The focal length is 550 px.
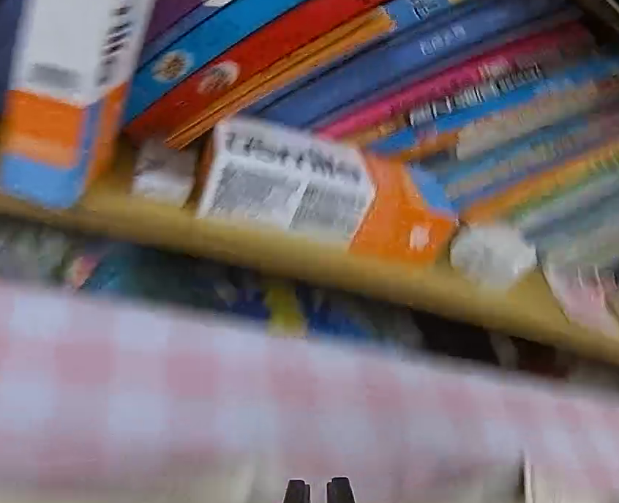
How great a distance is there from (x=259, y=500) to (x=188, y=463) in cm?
3.4

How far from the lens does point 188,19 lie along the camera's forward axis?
0.28 meters

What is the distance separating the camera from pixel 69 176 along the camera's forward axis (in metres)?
0.24

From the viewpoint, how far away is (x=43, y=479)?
0.595 feet

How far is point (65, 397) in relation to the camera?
0.21 metres

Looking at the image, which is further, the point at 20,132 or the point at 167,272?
the point at 167,272

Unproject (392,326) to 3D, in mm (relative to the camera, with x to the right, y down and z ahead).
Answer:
(65, 57, 419)

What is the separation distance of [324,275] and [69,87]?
0.17m

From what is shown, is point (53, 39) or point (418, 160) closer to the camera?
point (53, 39)

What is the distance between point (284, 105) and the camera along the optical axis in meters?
0.32

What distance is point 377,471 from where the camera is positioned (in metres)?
0.24

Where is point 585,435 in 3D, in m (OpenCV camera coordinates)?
(0.192, 0.119, 0.327)

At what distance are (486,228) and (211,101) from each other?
194 millimetres

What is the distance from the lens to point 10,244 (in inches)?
12.12

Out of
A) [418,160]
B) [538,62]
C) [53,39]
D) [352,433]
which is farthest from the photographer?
[418,160]

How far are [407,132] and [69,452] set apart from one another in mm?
259

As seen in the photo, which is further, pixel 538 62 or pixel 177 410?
pixel 538 62

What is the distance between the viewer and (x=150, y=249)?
0.36 metres

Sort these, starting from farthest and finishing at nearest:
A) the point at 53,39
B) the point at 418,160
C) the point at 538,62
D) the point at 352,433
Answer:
the point at 418,160
the point at 538,62
the point at 352,433
the point at 53,39

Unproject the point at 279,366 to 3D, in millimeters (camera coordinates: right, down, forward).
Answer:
(-15, 59, 276)

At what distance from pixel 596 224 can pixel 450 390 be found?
0.632 feet

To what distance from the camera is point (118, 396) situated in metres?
0.23

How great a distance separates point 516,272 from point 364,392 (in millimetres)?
143
